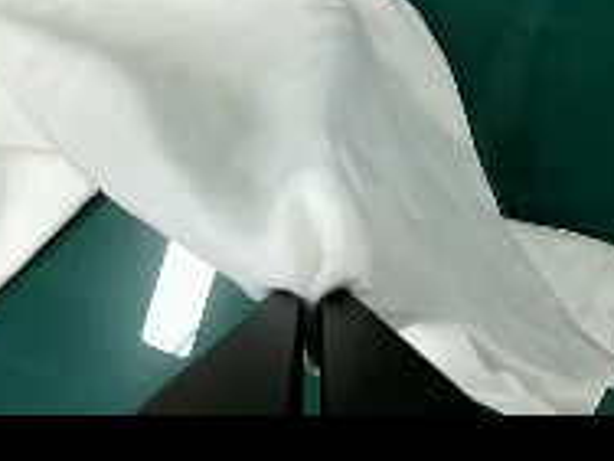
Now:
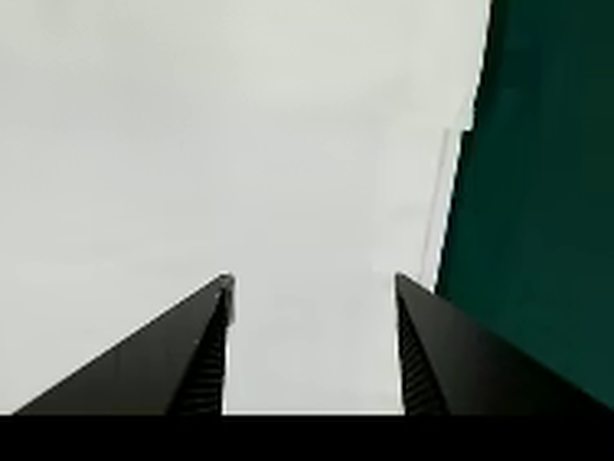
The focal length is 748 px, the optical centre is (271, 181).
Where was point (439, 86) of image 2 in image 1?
out of view
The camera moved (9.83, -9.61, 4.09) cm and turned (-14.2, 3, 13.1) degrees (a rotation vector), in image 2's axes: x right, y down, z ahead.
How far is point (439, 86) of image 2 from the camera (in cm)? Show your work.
Match in image 1: out of view, so can't triangulate
Depth: about 30.1 cm
